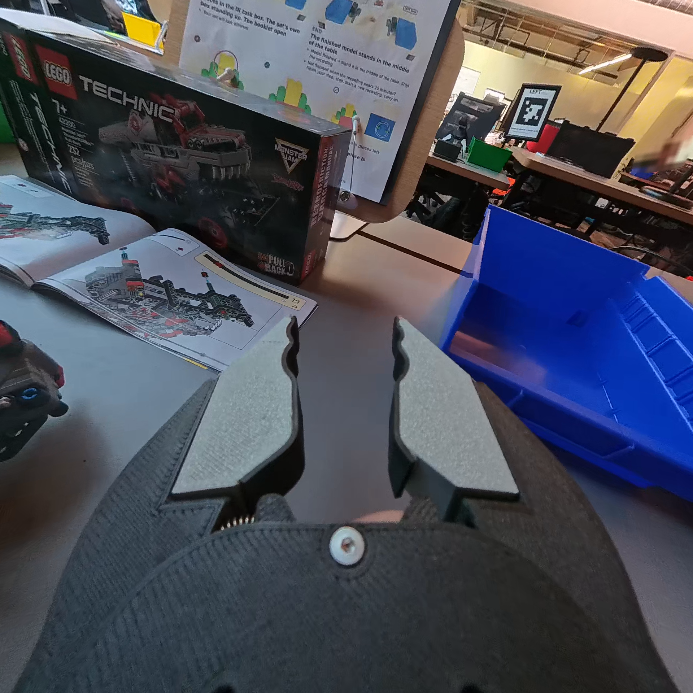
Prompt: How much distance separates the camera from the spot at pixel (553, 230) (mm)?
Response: 380 millimetres

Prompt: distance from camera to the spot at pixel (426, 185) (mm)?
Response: 1555 millimetres

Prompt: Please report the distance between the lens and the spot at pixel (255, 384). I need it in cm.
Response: 9.0 centimetres

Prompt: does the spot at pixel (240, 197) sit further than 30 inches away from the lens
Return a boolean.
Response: False

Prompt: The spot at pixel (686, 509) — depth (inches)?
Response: 9.1 inches

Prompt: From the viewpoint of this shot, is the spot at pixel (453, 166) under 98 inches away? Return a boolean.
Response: True

